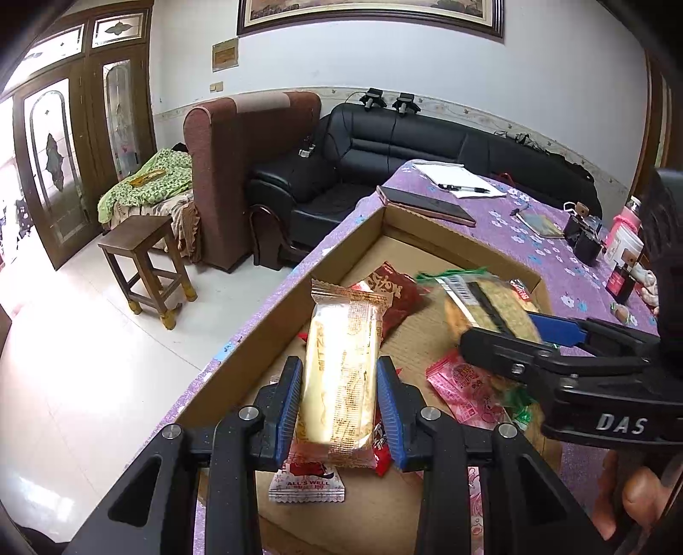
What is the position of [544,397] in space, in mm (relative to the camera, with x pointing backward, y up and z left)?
(-67, -37, -75)

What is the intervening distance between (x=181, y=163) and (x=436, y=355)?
234.0cm

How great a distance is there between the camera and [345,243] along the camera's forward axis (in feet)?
0.732

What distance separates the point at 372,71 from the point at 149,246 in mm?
1620

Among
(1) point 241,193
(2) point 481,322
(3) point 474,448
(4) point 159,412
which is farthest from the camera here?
(1) point 241,193

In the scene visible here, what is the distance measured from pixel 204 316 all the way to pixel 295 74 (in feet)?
5.681

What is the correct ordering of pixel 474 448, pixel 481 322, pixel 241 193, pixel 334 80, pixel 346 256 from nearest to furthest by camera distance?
pixel 474 448, pixel 481 322, pixel 346 256, pixel 241 193, pixel 334 80

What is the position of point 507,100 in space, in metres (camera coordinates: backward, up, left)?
(-1.008, 1.185, -1.037)

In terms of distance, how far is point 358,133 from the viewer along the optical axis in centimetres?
130.8

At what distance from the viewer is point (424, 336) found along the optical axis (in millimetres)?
197

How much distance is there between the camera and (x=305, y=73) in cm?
134.7

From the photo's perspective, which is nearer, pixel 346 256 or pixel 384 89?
pixel 346 256

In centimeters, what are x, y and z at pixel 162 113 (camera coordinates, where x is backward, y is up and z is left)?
(-186.2, 197.5, 190.4)

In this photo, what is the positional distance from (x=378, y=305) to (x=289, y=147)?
1512mm

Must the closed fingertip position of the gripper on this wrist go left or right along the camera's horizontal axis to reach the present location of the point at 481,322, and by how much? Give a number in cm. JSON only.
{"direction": "right", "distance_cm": 7.8}

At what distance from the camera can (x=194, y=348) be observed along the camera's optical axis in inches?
41.11

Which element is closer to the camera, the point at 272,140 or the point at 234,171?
the point at 234,171

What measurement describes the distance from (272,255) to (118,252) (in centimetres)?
81.8

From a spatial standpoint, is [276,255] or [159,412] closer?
[159,412]

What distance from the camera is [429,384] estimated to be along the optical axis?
16.7cm

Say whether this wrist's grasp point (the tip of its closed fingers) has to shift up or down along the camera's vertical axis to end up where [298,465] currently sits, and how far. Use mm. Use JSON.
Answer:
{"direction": "down", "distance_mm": 51}

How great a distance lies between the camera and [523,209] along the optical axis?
0.469 meters

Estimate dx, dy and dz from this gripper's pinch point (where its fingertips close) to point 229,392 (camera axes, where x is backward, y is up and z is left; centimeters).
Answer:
(-0.2, -2.1, 6.1)

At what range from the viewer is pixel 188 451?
0.197ft

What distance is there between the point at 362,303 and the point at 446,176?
1.774 feet

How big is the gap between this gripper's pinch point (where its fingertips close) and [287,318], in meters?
0.056

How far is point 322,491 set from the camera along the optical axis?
0.351 ft
